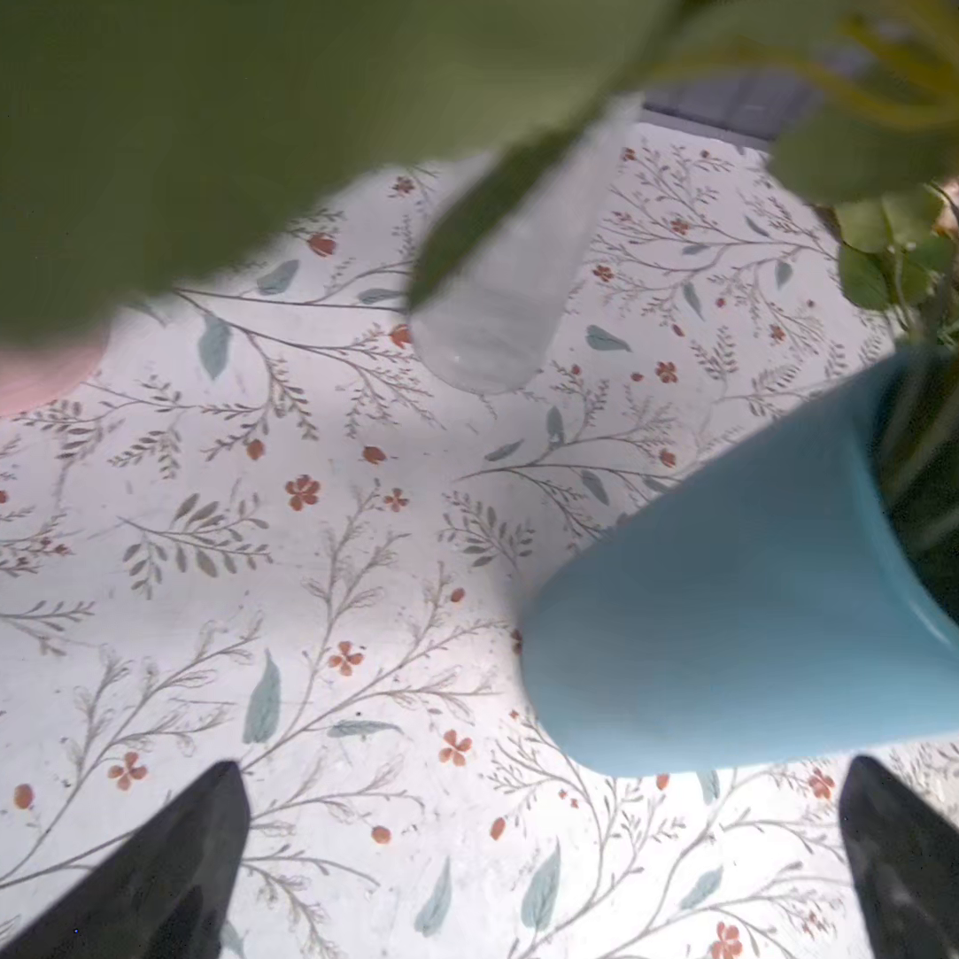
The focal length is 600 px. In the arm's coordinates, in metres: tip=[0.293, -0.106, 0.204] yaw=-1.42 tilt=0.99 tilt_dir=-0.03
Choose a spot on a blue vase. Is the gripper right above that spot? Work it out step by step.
Blue vase: at (744, 634)
Spot straight below the gripper: (416, 802)
Offset right in the picture ≈ 0.057 m
Offset up in the picture ≈ 0.032 m
Picture right, in the arm's axes = (cos(yaw), sin(yaw)) = (cos(-1.42), sin(-1.42)) = (0.150, -0.989)
Picture up, in the arm's axes = (-sin(yaw), cos(yaw)) = (0.989, 0.150)
Move = offset right × picture right + offset up × picture up = 0.057 × (0.150, -0.989) + 0.032 × (0.989, 0.150) = (0.040, -0.052) m
New position = tip + move = (0.293, -0.106) + (0.040, -0.052) = (0.333, -0.158) m
Distance to move = √(0.040² + (-0.052)²) = 0.066 m
Lined up (within 0.02 m)? 0.066 ≥ 0.02, so no
